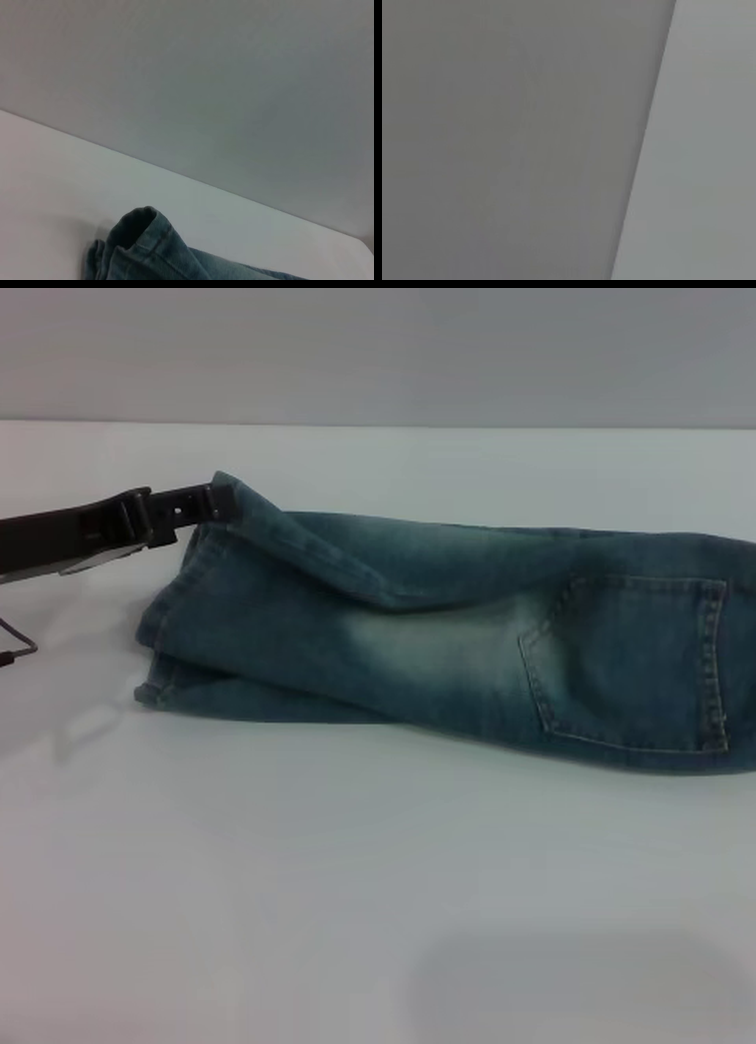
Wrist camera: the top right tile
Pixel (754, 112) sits 15.3 in from the camera.
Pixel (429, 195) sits 17.7 in from the camera.
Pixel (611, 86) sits 18.5 in from the camera.
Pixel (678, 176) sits 17.3 in from the camera.
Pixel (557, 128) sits 18.3 in from the camera.
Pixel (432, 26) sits 17.3 in from the camera.
